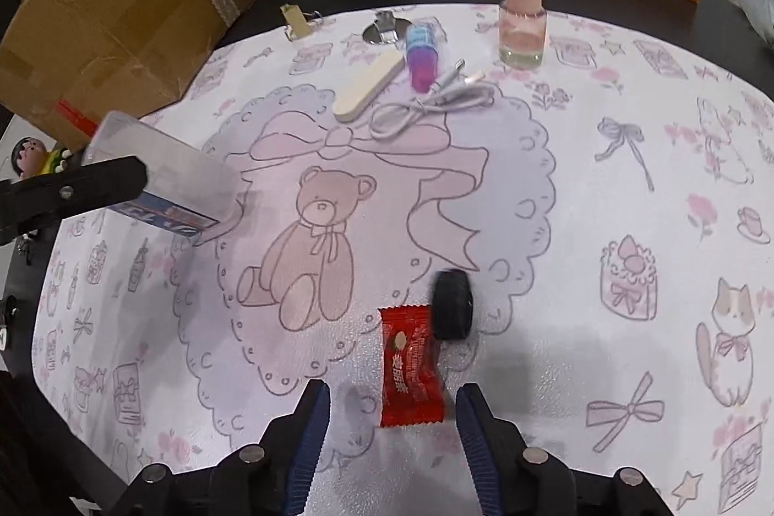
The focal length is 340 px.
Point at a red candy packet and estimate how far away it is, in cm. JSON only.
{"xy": [412, 386], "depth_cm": 12.2}
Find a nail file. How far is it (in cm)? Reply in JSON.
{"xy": [387, 65], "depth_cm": 17.0}
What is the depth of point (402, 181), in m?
0.158
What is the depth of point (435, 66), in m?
0.159
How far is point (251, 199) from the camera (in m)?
0.178
